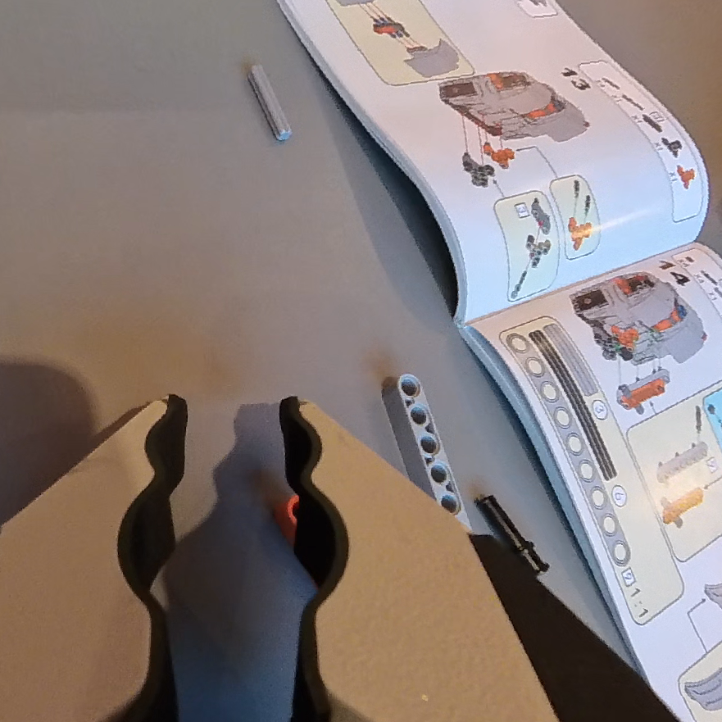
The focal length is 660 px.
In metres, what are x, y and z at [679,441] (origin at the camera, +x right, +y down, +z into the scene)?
(0.095, 0.029, 0.223)

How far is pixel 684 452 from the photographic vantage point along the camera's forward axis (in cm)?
22.3

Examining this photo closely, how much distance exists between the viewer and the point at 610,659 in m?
0.08

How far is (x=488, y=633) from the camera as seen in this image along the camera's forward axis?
0.08 m

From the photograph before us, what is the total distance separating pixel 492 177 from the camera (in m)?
0.22

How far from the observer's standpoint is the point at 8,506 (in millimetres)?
123

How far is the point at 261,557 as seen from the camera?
0.480ft

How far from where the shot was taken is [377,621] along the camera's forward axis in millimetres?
78

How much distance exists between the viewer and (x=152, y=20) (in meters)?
0.20

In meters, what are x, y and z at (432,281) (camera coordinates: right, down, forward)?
(0.019, -0.021, 0.210)

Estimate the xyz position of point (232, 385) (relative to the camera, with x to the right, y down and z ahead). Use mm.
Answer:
(-33, 8, 162)

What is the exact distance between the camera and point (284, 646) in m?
0.14
